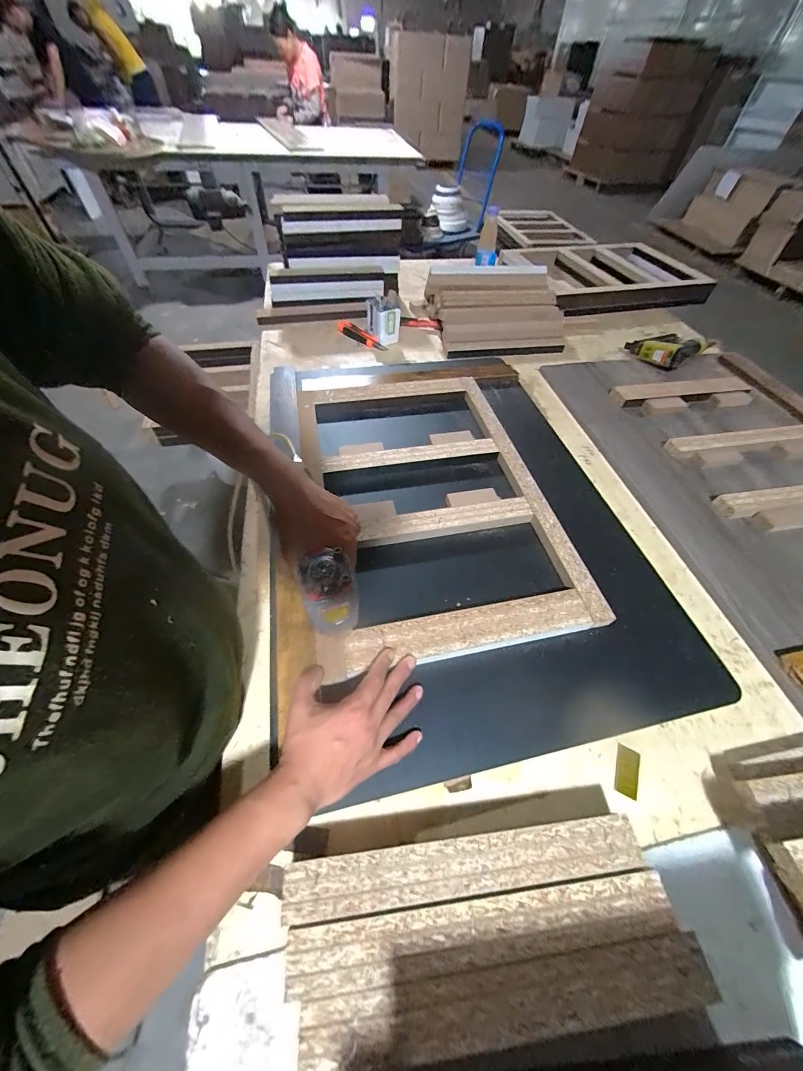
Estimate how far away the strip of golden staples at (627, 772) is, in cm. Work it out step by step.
Endpoints: (629, 747), (625, 797)
Physical size ~ 5.4 cm
Apparent size = sqrt((629 - 625)**2 + (797 - 747)**2) = 50 px
Focal length ~ 360 px
Depth = focal length * physical size / apparent size = 360 * 5.4 / 50 = 38.9 cm
